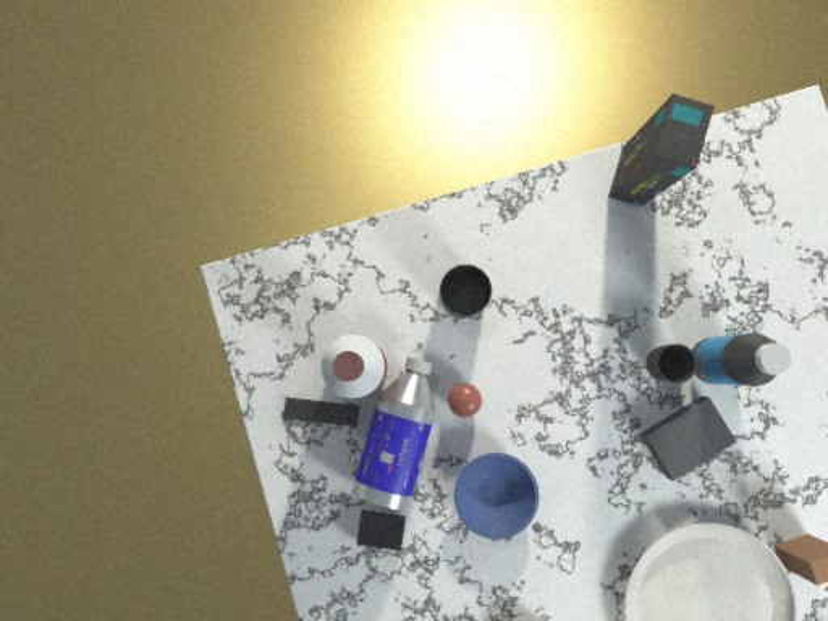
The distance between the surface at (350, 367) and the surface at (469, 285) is 22.5 centimeters.
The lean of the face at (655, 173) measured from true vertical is 0 degrees.
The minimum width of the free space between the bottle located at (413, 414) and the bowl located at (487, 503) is 4.4 centimeters.
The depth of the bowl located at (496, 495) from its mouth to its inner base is 2.5 centimeters.
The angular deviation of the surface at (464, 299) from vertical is 90 degrees.
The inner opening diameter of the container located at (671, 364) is 4.2 centimeters.
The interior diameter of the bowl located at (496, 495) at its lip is 8.8 centimeters.
